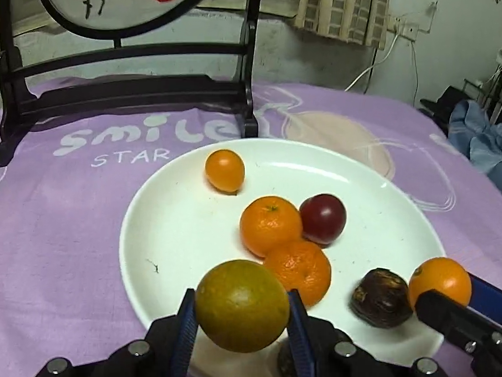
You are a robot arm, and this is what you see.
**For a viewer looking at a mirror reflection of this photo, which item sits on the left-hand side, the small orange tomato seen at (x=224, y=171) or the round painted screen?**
The small orange tomato

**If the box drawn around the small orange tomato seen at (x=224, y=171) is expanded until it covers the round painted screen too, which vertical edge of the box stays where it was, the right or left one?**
Right

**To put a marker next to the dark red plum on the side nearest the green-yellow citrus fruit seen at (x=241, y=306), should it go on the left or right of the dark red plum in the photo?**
Left

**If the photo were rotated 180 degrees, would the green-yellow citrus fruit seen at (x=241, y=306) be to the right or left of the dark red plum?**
Right

